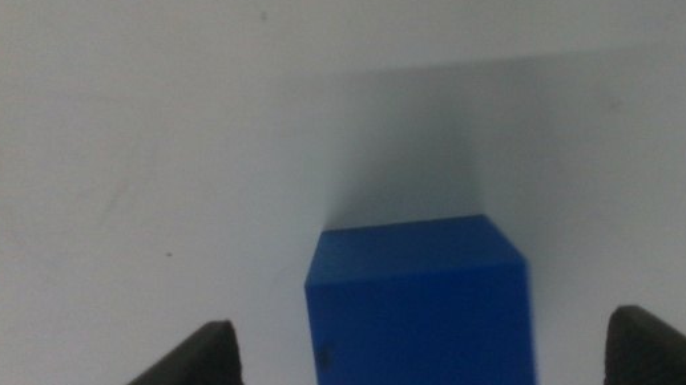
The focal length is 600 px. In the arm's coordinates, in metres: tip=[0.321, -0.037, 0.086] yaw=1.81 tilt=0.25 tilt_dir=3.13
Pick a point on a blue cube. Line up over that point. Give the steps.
Blue cube: pixel (422, 328)
Spot straight below the gripper: (428, 336)
Offset right in the picture ~ -0.002 m
Offset up in the picture ~ 0.001 m
Picture right, in the arm's axes = (cos(yaw), sin(yaw)) = (cos(1.81), sin(1.81)) = (-0.237, 0.972)
Picture up, in the arm's axes = (-sin(yaw), cos(yaw)) = (-0.972, -0.237)
Move = offset right * picture right + offset up * picture up = -0.002 * (-0.237, 0.972) + 0.001 * (-0.972, -0.237) = (0.000, -0.002) m
Target = tip + move = (0.321, -0.037) + (0.000, -0.002) = (0.321, -0.039) m
Distance to move = sqrt(0.000**2 + (-0.002)**2) = 0.002 m
Lined up to begin with (within 0.02 m)? 0.002 < 0.02, so yes
